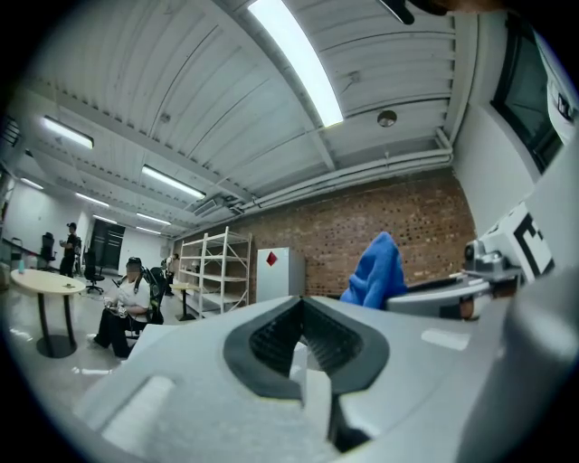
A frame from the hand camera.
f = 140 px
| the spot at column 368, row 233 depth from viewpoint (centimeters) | 172 |
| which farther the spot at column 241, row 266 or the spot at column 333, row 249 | spot at column 241, row 266 |
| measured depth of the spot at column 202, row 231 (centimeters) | 406 |
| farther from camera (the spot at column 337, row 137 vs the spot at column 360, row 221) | spot at column 360, row 221 |
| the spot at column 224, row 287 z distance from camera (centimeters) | 285 |
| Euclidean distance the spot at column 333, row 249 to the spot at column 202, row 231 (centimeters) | 425 |
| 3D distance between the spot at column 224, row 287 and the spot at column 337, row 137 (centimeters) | 363 |
